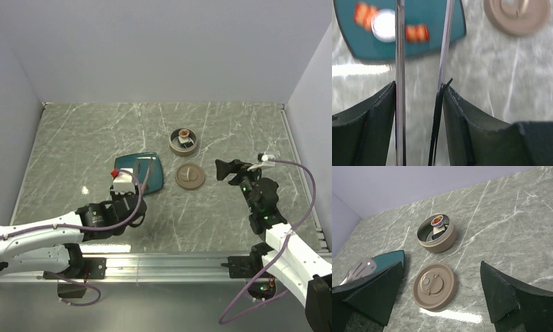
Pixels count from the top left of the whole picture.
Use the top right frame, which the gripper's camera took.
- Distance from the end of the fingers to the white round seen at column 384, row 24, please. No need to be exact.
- 13 centimetres.
